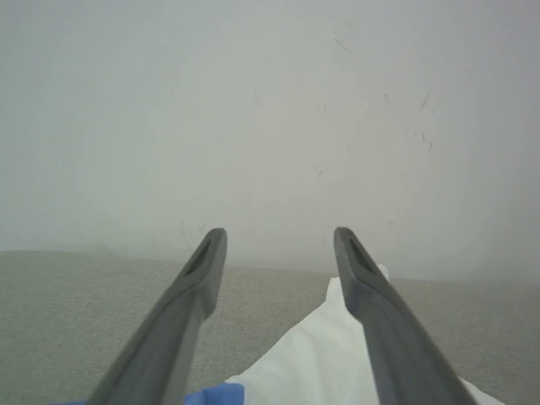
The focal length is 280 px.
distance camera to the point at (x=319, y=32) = 39 cm
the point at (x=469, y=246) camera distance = 54 cm
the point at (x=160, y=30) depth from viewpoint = 40 cm
